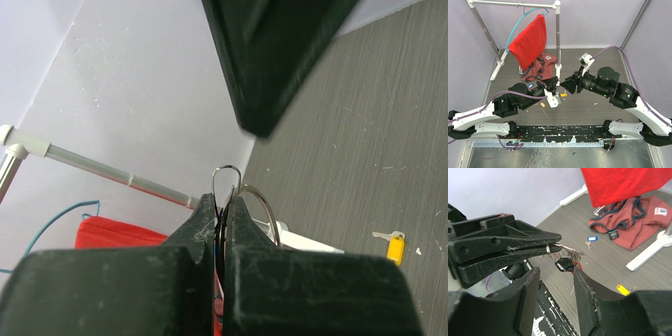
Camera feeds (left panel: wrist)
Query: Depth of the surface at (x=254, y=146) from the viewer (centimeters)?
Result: 87.3 centimeters.
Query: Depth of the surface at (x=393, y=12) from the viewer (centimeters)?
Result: 61.8 centimeters.
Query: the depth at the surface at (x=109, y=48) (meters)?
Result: 0.678 meters.
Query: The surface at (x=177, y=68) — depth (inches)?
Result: 30.3 inches.
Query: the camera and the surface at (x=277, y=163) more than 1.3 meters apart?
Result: No.
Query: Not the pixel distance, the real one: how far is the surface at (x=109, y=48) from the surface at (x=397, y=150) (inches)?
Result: 26.9 inches.
